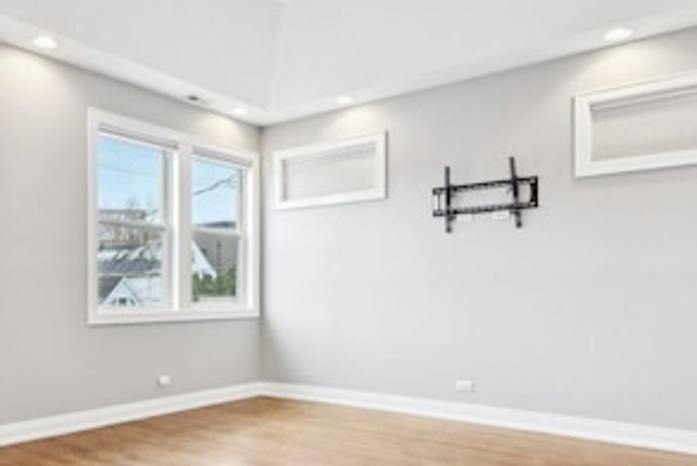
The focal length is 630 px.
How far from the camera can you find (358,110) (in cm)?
637

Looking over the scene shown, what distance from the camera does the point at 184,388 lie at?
566cm

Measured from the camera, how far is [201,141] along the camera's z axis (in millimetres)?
6083

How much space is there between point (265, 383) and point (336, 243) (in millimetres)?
1720

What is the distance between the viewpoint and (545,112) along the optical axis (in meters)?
5.55

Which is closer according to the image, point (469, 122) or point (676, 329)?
point (676, 329)

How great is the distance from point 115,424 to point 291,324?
225cm

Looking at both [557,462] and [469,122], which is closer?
[557,462]

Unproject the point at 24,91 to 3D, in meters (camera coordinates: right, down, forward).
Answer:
(-2.43, -1.07, 4.43)

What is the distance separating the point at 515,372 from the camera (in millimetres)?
5443

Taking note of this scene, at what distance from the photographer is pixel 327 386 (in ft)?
20.6

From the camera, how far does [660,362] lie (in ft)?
16.3

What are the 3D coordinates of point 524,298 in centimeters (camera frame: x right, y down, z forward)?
(134, 55, 548)

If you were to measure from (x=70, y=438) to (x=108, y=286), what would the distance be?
1378mm

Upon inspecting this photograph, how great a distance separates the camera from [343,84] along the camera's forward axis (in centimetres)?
582

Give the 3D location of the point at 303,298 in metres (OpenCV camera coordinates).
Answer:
(-0.51, 0.69, 6.50)

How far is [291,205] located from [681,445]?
3822 millimetres

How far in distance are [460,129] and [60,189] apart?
3.41 m

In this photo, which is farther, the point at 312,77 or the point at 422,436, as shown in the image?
the point at 312,77

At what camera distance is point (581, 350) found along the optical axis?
5229 mm

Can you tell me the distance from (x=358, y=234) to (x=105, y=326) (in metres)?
2.57
